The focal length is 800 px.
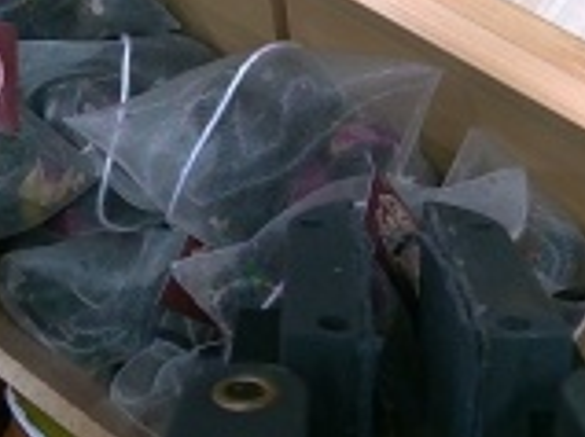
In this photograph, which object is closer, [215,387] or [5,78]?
[215,387]

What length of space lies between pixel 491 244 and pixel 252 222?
0.045 m

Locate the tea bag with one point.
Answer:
(395, 225)

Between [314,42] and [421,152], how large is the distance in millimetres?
29

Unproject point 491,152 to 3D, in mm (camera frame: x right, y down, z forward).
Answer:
(28, -9, 111)

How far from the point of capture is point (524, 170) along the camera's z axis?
0.115 m

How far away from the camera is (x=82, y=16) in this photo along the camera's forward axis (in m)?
0.143

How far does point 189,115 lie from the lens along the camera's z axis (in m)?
0.129

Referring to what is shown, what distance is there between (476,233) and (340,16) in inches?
1.67

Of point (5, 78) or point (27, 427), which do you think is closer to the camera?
point (27, 427)

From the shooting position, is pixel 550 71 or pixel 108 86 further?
pixel 108 86

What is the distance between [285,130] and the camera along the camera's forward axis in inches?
5.02

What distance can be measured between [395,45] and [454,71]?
0.010 m

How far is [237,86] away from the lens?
128 mm

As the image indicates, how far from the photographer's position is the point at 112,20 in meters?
0.144

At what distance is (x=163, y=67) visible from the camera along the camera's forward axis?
0.148m

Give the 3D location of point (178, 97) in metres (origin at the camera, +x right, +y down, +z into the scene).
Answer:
(-0.018, -0.020, 0.131)

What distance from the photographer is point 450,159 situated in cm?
11.6
